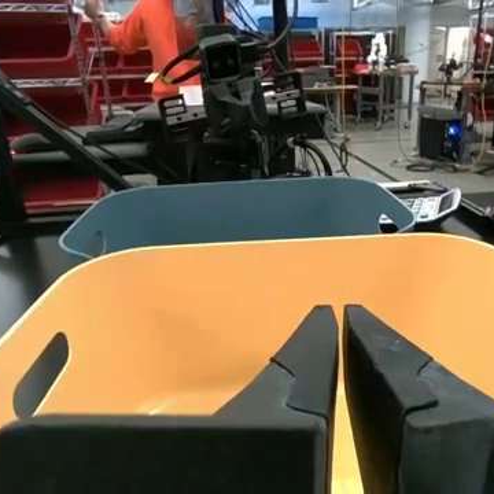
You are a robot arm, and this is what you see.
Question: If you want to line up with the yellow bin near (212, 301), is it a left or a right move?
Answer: Left

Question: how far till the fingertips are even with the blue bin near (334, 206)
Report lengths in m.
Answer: 0.392 metres

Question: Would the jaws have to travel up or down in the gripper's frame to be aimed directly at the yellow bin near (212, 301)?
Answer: Down

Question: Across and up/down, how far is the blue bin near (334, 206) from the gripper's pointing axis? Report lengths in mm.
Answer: Right 40 millimetres, down 76 millimetres

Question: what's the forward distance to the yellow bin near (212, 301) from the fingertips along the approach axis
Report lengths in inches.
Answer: 7.5 inches

